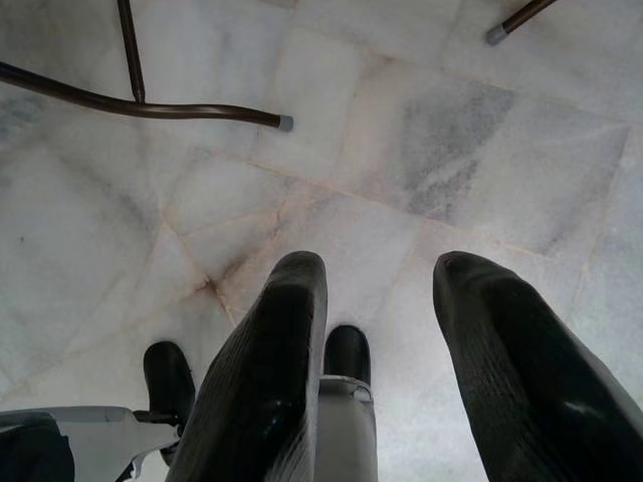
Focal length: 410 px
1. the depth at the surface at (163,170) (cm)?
Roughly 71.8 cm from the viewpoint.
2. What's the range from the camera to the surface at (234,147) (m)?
It's 0.710 m away.
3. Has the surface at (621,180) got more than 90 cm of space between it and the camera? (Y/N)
N.
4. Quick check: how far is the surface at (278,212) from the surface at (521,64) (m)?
I get 0.476 m.
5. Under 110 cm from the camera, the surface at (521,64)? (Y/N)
Y.
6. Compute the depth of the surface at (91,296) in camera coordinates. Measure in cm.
The camera is 69.7 cm from the surface at (91,296).
